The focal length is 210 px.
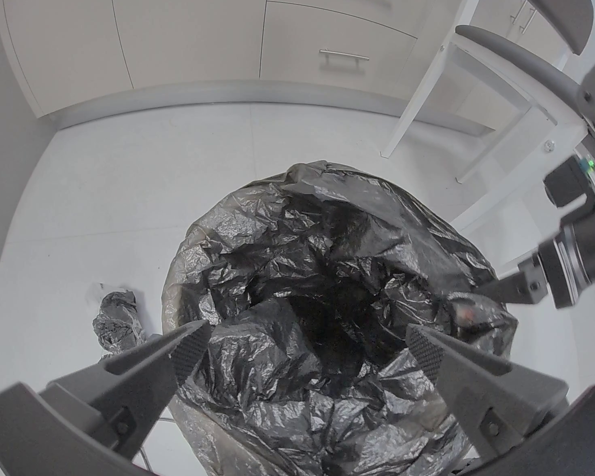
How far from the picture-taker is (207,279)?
5.46 inches

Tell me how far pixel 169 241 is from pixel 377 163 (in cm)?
58.9

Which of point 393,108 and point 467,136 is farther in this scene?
point 467,136

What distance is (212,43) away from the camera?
378mm

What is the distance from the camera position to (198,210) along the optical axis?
42.7 cm

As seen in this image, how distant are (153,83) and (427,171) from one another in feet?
2.975

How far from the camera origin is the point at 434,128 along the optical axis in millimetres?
783

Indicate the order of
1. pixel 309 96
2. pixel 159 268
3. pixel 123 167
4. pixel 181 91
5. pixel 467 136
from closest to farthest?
pixel 159 268 < pixel 123 167 < pixel 181 91 < pixel 309 96 < pixel 467 136

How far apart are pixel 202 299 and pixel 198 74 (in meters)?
0.619

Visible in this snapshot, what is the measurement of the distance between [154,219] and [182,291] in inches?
14.30

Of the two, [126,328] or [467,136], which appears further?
[467,136]

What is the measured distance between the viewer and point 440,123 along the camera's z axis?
78.9cm

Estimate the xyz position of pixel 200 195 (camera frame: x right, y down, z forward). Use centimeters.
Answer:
(-22.0, -9.4, 44.2)

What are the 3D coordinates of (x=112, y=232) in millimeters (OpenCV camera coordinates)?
(-402, -5, 367)

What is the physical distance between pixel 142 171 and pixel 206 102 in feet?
1.093

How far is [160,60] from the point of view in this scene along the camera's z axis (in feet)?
1.236

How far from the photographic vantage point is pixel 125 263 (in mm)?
349

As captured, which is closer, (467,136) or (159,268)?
(159,268)

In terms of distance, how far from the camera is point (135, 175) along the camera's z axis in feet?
1.423

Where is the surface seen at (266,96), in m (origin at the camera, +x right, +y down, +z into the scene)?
(-0.106, -0.471, 0.609)

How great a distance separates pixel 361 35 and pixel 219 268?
673mm

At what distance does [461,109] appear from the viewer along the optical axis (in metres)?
0.657

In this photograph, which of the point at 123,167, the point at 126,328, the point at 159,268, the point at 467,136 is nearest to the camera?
the point at 126,328
